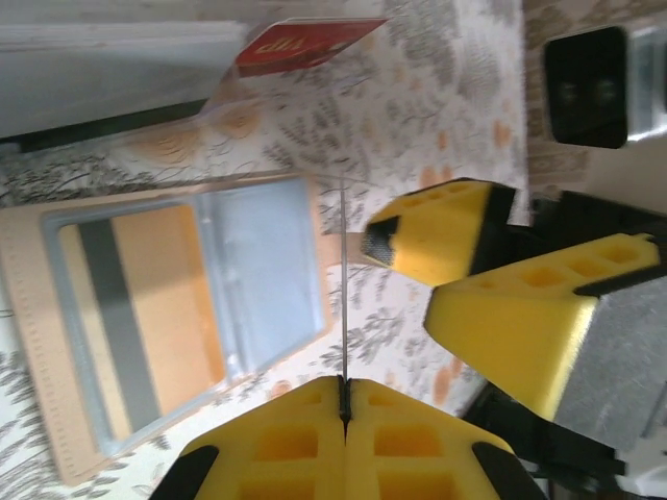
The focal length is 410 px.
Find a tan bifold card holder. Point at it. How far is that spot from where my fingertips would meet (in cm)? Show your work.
Where the fingertips would meet: at (344, 399), depth ≈ 9.4 cm
Tan bifold card holder: at (153, 297), depth ≈ 16.7 cm
Forward = object depth − fingertip depth = 16.7 − 9.4 = 7.3 cm
Right of the fingertips ≈ -7.8 cm
Down from the fingertips ≈ -1.5 cm
Straight-line distance = √(forward² + right² + down²) = √(7.3² + (-7.8)² + (-1.5)²) = 10.8 cm
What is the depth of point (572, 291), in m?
0.097
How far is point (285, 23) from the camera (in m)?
0.157
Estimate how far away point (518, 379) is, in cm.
10.3
